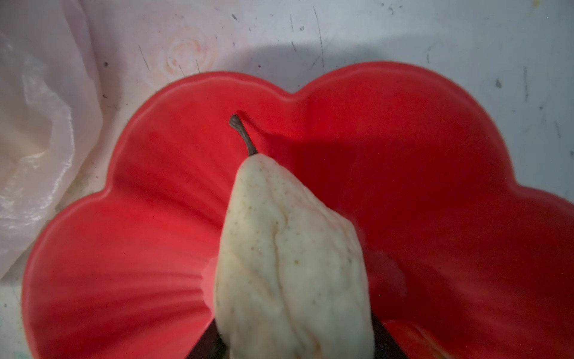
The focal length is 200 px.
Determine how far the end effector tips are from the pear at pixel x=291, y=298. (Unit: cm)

Something like 4.1 centimeters.

